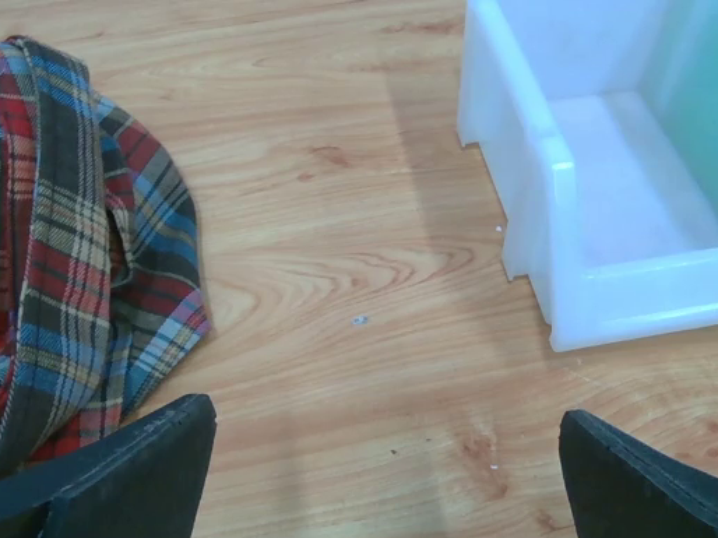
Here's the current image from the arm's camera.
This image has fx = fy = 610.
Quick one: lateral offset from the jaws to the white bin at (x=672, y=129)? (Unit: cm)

Roughly 14 cm right for the white bin at (x=672, y=129).

